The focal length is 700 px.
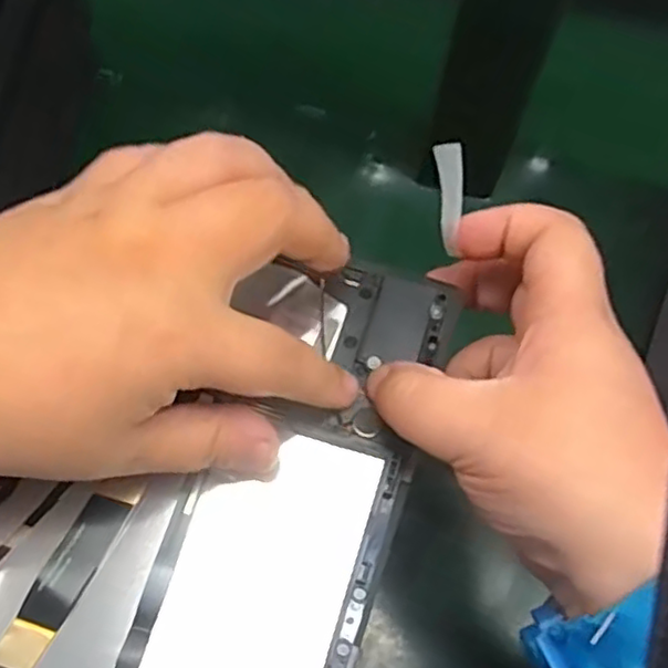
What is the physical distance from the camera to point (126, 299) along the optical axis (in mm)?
172

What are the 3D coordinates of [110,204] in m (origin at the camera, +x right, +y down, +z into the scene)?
(-0.060, -0.032, 0.190)

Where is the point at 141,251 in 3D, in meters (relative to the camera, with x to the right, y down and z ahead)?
(-0.049, -0.019, 0.180)

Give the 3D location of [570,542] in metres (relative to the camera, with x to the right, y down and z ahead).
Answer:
(0.061, 0.056, 0.183)

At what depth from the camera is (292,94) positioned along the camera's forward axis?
45.8 cm

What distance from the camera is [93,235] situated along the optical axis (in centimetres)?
18.3

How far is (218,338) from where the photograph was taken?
185 millimetres

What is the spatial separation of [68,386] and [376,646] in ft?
0.637

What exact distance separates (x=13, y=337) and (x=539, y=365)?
0.451 feet

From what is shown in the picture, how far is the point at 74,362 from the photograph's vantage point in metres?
0.166

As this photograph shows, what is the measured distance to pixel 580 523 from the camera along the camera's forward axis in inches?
7.17

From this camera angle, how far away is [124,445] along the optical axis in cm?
18.2

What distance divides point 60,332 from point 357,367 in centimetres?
10.5

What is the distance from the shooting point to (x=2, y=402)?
0.161 meters

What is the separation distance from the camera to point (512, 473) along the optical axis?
7.46 inches
